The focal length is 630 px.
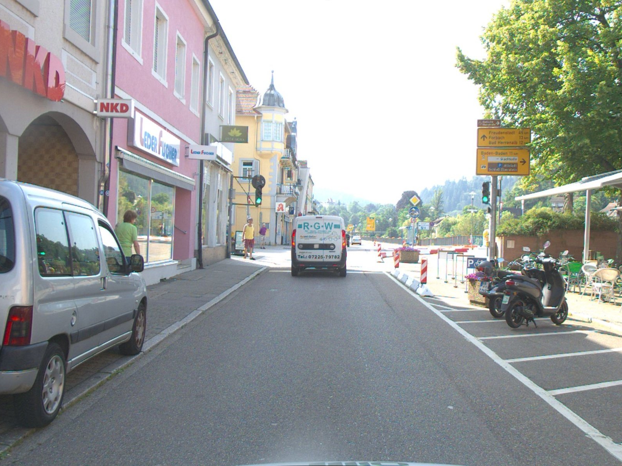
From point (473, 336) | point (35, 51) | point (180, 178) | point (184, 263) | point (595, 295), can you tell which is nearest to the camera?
point (35, 51)

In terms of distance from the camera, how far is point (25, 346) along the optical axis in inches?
173

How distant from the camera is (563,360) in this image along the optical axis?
7.56 meters

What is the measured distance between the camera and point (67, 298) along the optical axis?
14.9ft

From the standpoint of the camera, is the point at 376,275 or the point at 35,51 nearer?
the point at 35,51

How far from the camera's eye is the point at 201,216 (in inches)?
808

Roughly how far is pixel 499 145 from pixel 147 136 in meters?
16.9

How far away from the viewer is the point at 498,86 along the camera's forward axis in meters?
22.5

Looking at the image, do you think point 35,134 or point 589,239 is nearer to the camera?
point 35,134

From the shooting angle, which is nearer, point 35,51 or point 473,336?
point 35,51

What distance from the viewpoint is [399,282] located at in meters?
17.8

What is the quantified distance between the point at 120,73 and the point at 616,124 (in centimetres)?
1458

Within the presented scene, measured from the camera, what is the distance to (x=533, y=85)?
2264 cm

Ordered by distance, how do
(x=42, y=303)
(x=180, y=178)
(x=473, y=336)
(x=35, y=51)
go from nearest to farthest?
(x=42, y=303)
(x=35, y=51)
(x=473, y=336)
(x=180, y=178)

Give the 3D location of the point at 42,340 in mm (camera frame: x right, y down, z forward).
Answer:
(-1880, 719, 4451)

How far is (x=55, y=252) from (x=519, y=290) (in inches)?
292

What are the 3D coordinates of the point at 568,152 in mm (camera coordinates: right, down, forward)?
(9577, -2838, 23074)

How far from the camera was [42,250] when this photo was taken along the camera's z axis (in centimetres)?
484

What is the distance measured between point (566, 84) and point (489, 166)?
7.99m

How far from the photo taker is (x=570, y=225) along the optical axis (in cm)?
2565

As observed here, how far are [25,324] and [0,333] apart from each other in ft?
0.53

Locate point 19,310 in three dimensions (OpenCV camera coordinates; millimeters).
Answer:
(-1999, 505, 4351)

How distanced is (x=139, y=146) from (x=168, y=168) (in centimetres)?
293
